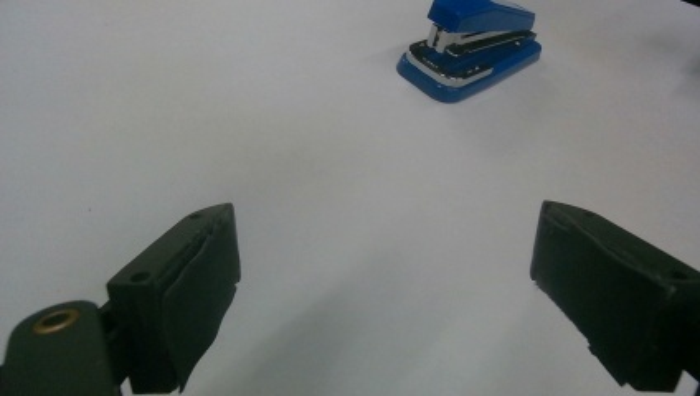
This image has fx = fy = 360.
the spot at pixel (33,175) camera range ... 0.17 meters
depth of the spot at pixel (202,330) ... 0.07 meters
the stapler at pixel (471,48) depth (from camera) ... 0.25 meters
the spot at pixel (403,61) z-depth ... 0.26 meters
